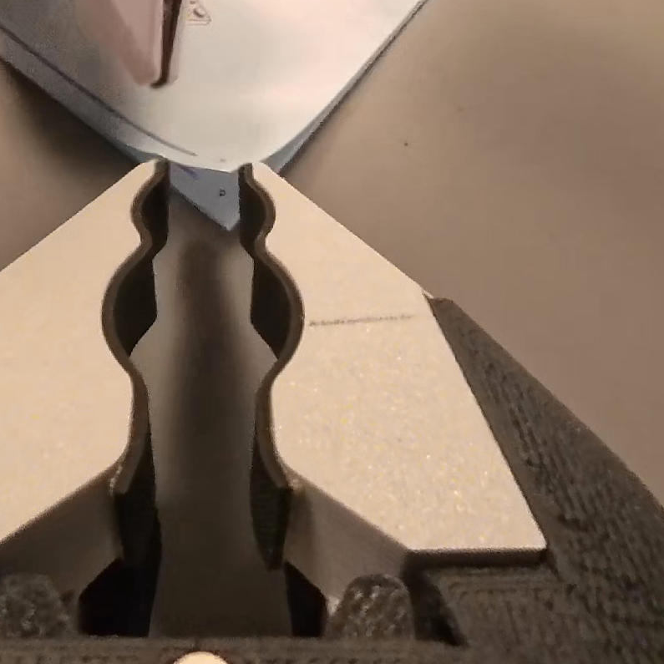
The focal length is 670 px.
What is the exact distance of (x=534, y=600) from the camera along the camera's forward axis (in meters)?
0.07

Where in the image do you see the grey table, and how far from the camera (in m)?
(663,339), 0.185 m

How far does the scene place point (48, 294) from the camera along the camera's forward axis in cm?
9.1

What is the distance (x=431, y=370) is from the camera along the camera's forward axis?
0.292 ft

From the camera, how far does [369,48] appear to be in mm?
184

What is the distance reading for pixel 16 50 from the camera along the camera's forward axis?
155mm

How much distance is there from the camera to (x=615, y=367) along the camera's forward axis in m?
0.18

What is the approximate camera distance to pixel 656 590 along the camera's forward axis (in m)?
0.07
